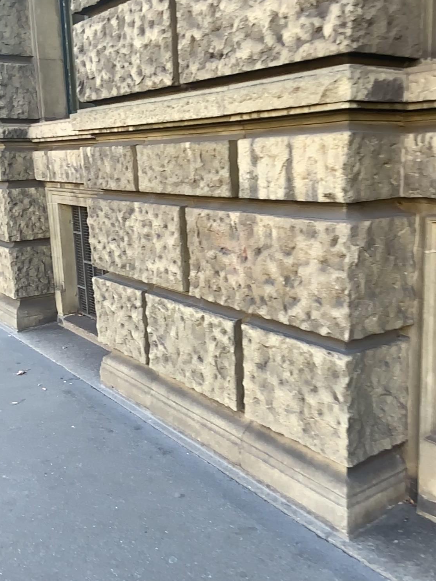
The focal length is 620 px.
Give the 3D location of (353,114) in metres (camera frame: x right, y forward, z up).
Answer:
(0.50, 2.26, 0.65)

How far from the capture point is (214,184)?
9.22 feet

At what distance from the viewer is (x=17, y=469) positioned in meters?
3.16

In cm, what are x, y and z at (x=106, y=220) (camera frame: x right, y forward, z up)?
(-66, 372, 42)

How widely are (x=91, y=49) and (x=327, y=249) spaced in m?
2.06

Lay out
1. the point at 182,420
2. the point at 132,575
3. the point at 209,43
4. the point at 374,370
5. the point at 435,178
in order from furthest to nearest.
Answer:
the point at 182,420 > the point at 209,43 > the point at 374,370 > the point at 132,575 > the point at 435,178

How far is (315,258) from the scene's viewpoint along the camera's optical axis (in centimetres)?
234

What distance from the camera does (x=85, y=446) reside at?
3.36m

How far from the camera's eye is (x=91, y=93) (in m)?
3.58

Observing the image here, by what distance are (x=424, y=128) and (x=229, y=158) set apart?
84 centimetres

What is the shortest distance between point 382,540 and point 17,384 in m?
2.78

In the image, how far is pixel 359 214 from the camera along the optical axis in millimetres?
2357

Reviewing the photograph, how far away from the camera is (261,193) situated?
8.33ft

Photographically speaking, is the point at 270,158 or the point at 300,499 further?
the point at 300,499

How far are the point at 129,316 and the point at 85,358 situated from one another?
1.29 m

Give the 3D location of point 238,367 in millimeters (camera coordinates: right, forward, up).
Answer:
(96, 2880, -353)

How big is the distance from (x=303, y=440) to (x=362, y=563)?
1.67 ft

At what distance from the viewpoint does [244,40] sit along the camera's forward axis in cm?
248

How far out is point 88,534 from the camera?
259 centimetres

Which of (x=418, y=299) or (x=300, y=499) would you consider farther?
(x=300, y=499)

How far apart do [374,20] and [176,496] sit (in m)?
2.13

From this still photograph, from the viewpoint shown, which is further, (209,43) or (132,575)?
(209,43)

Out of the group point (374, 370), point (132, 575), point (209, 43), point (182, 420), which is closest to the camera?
point (132, 575)
